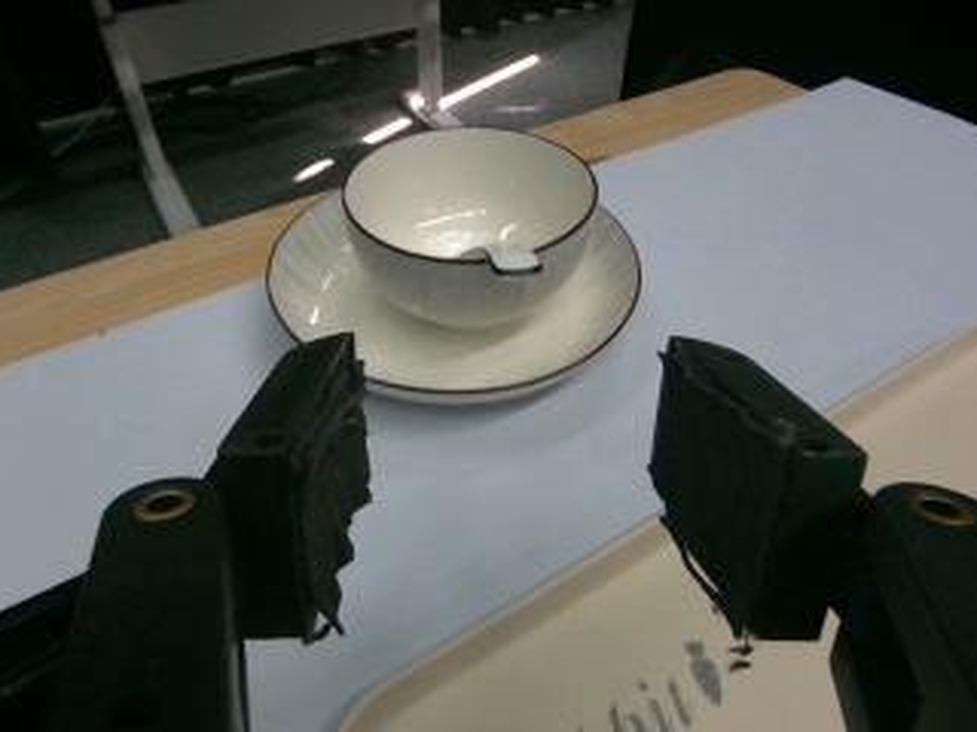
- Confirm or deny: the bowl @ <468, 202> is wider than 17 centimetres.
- No.
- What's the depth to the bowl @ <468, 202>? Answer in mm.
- 345 millimetres.
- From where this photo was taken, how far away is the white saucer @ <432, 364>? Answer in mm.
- 309 millimetres.
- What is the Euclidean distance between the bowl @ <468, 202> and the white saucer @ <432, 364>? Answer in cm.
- 9.3 centimetres.
